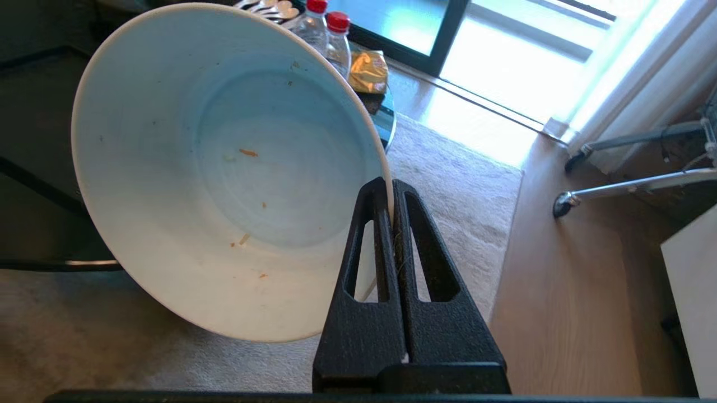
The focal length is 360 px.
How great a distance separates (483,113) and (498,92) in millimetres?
225

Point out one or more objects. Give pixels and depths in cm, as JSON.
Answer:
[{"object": "bowl", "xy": [223, 168], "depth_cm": 17.4}]

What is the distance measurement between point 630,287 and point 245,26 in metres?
1.46

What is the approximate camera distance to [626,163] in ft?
5.12

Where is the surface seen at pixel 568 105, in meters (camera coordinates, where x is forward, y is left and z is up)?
(1.651, -0.959, 0.455)

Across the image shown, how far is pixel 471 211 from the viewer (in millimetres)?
1250

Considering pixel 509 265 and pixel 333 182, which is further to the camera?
pixel 509 265

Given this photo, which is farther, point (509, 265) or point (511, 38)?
point (511, 38)

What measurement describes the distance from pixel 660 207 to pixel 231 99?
1.94 m

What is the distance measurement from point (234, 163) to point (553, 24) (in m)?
2.97

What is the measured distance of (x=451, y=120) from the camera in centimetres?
165.1

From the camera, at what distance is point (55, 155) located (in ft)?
1.55

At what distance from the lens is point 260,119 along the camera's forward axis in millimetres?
163

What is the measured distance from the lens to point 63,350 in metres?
0.70

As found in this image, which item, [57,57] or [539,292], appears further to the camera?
[539,292]

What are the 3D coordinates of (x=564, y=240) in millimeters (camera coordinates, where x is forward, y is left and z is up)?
(1269, -722, -125)

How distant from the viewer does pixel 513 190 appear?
54.24 inches

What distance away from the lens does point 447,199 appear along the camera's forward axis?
126.4 centimetres
